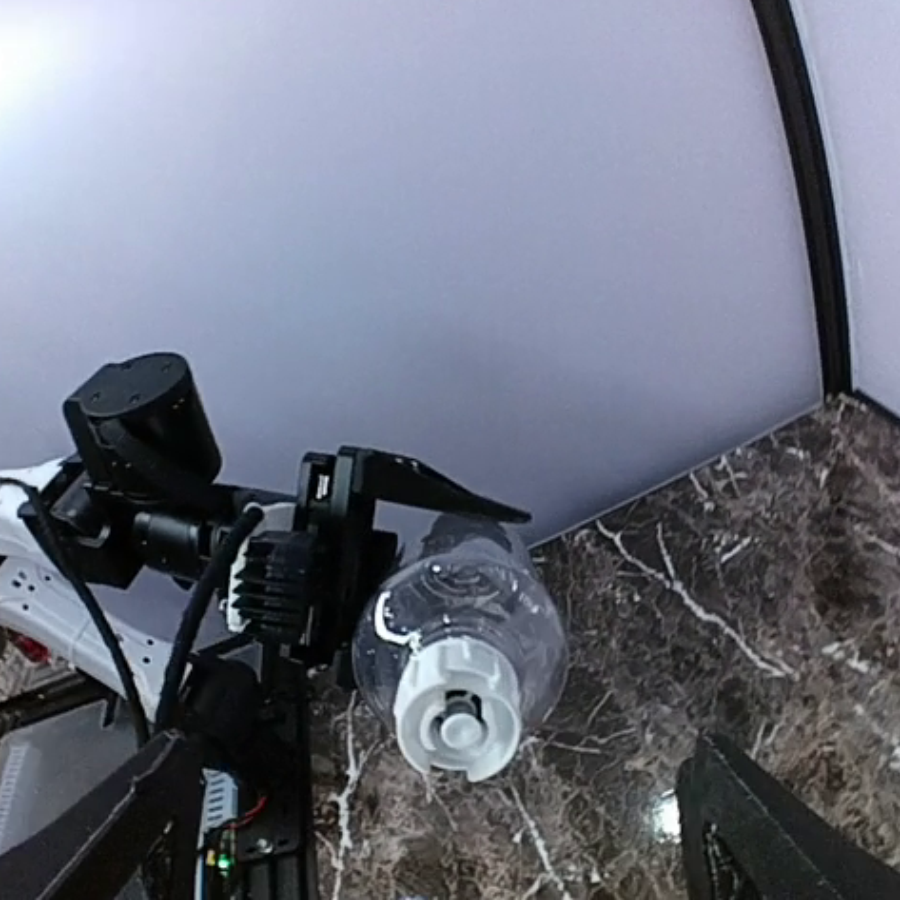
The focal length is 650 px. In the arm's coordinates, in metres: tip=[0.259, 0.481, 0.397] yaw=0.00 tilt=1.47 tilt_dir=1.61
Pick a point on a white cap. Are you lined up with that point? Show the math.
White cap: at (459, 704)
Going straight down, the gripper lands: below the image
Gap right in the image: about -0.010 m
Gap up in the image: about 0.042 m
Image right, in the arm's axes = (cos(yaw), sin(yaw)) = (cos(0.00), sin(0.00)) = (1.000, 0.000)
Image up, in the arm's axes = (-sin(yaw), cos(yaw)) = (0.000, 1.000)
Move = gap right * image right + gap up * image up = -0.010 * (1.000, 0.000) + 0.042 * (0.000, 1.000) = (-0.010, 0.042) m
Goal = tip + move = (0.259, 0.481) + (-0.010, 0.042) = (0.249, 0.523) m
Distance to move = sqrt((-0.010)^2 + 0.042^2) = 0.043 m
Lined up (within 0.02 m)? 0.043 >= 0.02, so no
